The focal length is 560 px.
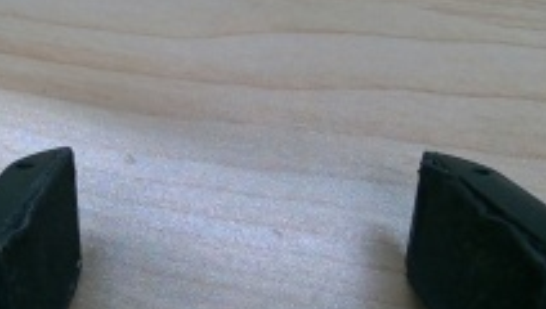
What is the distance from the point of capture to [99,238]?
10.4 cm

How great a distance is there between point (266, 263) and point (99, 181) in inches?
1.48

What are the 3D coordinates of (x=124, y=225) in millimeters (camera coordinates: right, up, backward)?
(-29, -14, -106)

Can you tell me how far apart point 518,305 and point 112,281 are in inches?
2.61

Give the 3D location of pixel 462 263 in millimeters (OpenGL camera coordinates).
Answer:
(26, -15, -81)

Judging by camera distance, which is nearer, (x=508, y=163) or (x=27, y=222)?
(x=27, y=222)

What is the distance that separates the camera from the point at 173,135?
0.118m

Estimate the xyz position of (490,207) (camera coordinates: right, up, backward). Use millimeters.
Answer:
(28, -7, -78)

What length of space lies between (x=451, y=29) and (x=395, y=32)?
0.014 m

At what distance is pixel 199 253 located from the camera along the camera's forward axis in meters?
0.106

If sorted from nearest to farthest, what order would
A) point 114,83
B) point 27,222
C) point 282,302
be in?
1. point 27,222
2. point 282,302
3. point 114,83

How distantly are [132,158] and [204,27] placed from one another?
0.130 feet

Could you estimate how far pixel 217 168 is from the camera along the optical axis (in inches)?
4.54

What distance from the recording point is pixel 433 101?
13.1cm

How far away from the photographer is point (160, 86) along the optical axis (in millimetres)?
124

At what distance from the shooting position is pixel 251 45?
13.3 cm

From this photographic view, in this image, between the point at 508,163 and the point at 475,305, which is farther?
the point at 508,163

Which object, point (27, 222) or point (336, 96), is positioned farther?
point (336, 96)

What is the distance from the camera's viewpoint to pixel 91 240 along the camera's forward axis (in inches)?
4.09

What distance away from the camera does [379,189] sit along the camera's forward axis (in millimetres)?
118

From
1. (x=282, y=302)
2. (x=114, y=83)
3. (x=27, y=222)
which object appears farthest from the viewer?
(x=114, y=83)

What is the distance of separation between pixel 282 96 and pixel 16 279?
0.077m

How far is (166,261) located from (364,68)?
0.212 ft
